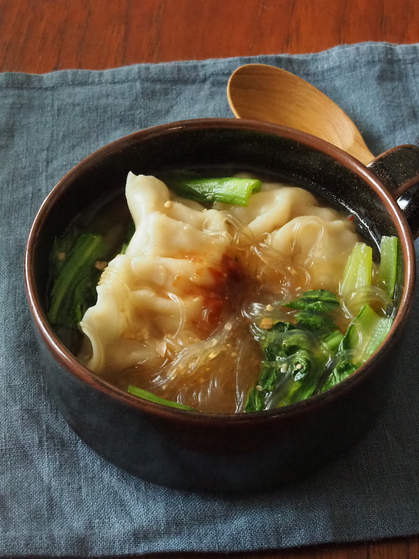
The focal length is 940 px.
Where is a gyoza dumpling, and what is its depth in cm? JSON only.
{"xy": [152, 280], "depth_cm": 27.0}
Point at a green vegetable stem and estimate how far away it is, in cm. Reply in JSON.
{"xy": [216, 189], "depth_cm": 29.3}
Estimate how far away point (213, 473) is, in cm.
24.1
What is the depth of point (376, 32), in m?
0.39
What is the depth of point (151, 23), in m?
0.40
